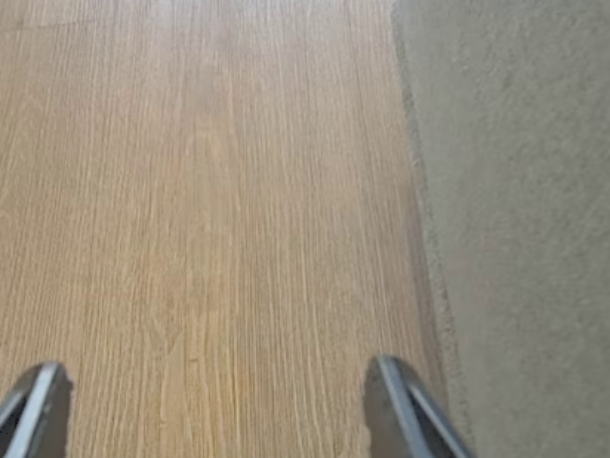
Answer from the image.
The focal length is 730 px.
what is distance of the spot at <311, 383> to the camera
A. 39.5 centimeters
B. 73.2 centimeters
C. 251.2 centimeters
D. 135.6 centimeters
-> A.
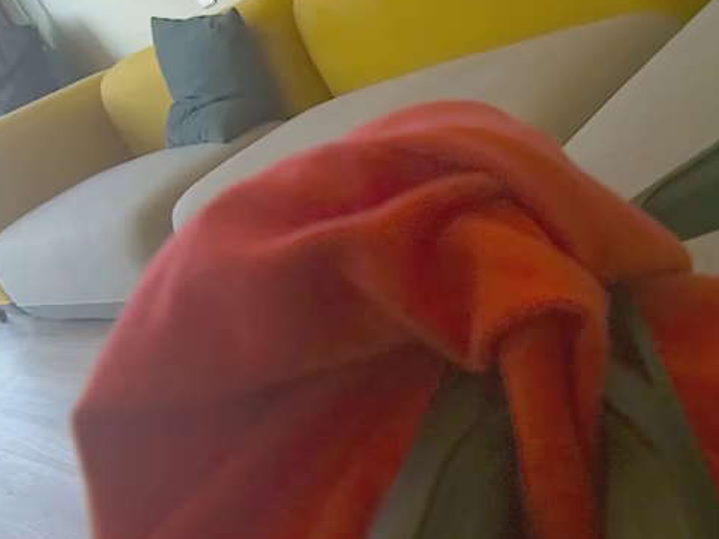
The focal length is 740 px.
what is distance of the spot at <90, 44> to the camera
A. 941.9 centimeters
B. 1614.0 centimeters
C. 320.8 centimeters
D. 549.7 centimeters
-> C.
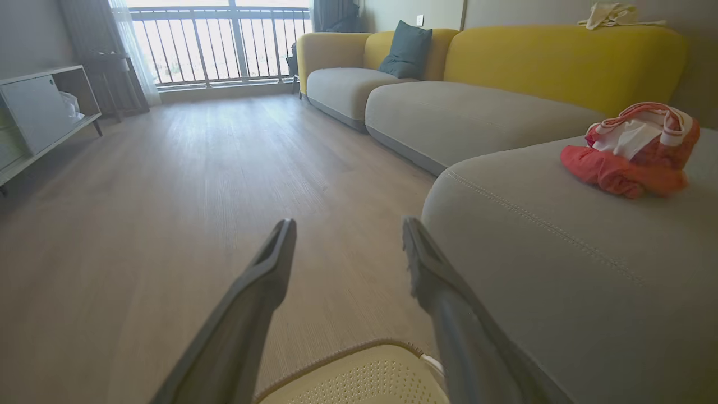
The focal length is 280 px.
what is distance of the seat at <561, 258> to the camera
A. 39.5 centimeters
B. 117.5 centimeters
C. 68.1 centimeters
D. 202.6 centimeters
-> A.
